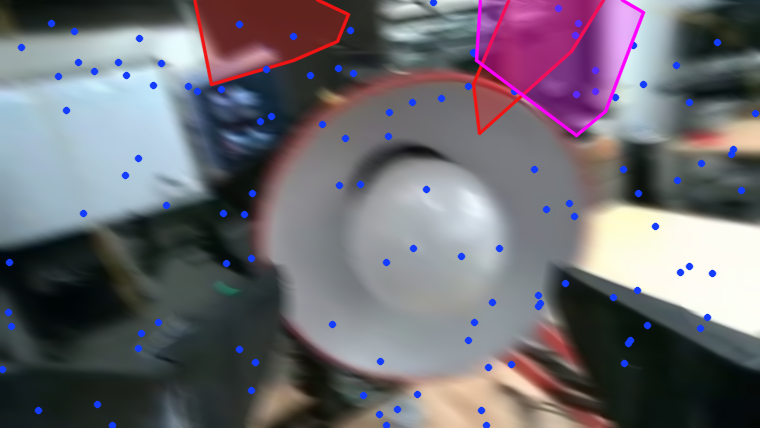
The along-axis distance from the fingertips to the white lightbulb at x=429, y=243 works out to 4 centimeters.
